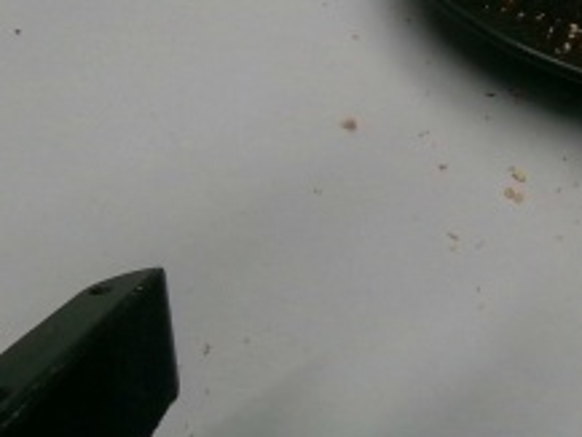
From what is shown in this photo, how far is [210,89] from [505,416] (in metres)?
0.134

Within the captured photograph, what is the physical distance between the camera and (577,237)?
148 mm

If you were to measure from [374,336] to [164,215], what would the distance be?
0.065 m

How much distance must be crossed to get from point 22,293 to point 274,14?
134 mm

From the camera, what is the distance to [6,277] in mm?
149

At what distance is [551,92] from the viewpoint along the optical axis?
0.621 ft

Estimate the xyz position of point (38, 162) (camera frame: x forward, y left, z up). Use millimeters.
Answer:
(176, 70, 15)

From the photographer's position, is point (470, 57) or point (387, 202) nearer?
point (387, 202)

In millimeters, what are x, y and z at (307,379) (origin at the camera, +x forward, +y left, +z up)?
(127, -4, -35)

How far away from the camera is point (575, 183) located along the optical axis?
16.1 centimetres

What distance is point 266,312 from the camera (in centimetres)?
13.9

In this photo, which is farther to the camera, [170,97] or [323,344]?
[170,97]

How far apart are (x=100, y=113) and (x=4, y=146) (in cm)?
2.8

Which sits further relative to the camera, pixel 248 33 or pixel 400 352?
pixel 248 33

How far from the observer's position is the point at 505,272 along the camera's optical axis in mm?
142

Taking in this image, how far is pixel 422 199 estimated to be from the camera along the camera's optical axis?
0.160 meters

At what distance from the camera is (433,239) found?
151mm
